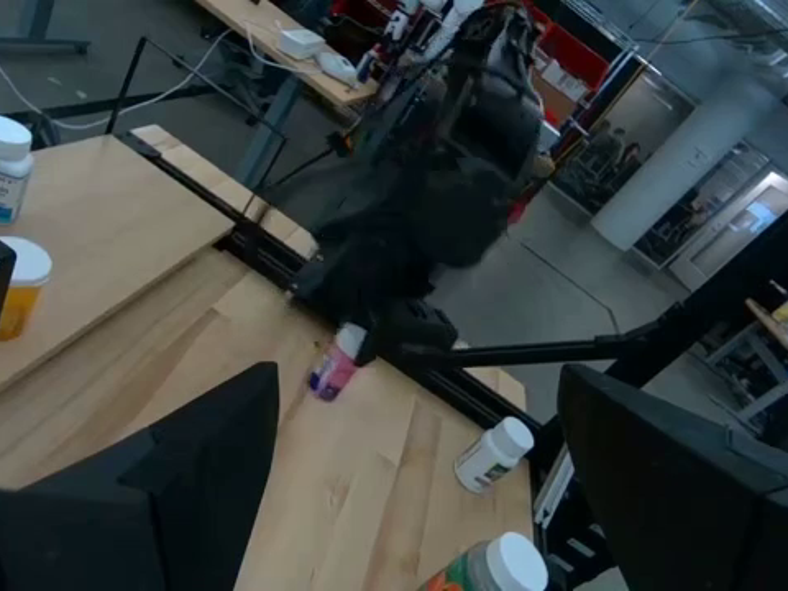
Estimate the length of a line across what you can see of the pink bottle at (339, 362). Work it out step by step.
Real size ≈ 8.3 cm
Endpoints: (317, 397), (361, 329)
Apparent size = √((361 - 317)² + (397 - 329)²) = 81 px
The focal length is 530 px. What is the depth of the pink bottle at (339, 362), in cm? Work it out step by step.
Depth = focal length · real size / apparent size = 530 · 8.3 / 81 = 54.3 cm
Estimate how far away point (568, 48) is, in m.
3.32
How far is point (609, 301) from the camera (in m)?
4.40
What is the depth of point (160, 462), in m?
0.07
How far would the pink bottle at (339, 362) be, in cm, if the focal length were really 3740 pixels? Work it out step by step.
Depth = focal length · real size / apparent size = 3740 · 8.3 / 81 = 383.2 cm
